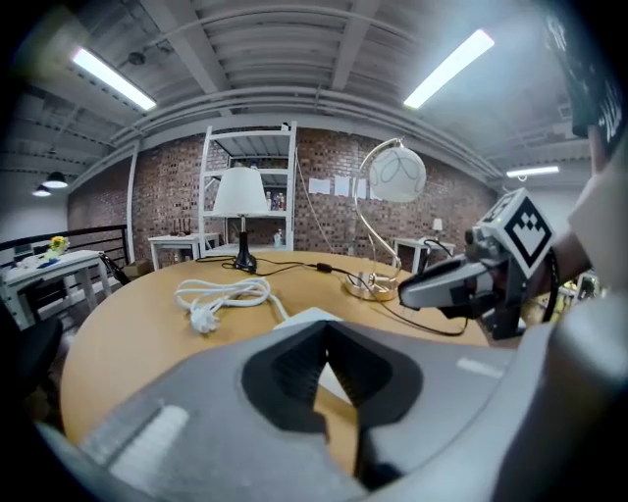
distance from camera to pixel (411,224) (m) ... 2.11
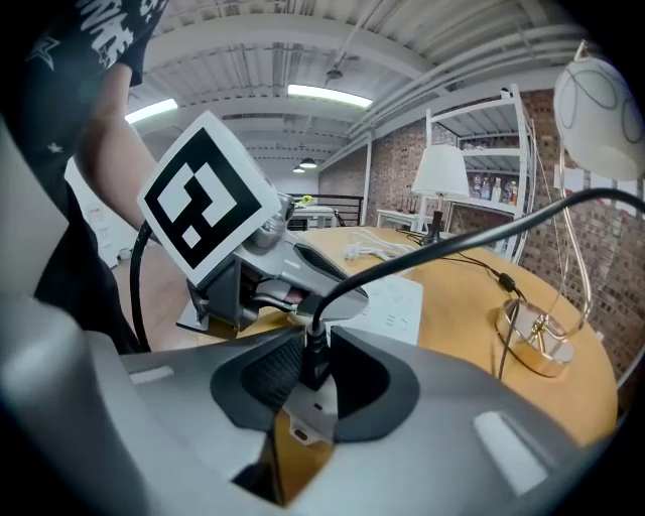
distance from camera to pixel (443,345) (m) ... 0.13
